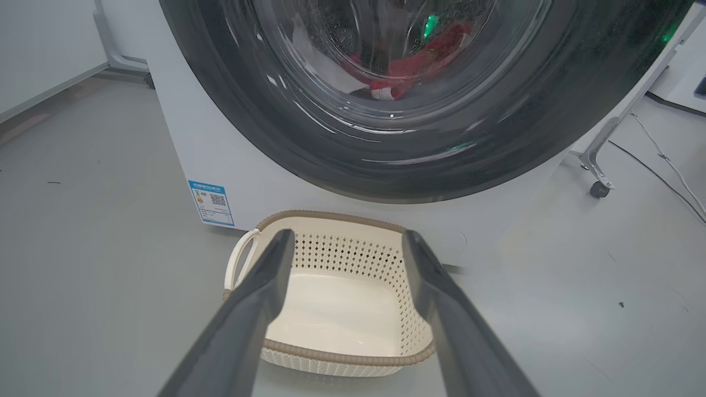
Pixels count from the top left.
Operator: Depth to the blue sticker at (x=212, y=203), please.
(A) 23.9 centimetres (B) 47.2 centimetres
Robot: B
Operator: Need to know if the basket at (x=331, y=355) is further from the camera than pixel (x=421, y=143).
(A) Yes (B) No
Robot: B
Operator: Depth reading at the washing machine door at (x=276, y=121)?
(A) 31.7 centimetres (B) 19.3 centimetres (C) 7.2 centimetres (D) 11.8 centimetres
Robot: A
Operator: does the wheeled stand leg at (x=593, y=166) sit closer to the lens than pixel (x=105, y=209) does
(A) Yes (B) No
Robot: B
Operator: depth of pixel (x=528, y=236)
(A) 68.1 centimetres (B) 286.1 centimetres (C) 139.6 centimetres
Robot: A
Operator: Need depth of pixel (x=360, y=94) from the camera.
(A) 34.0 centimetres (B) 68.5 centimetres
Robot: A
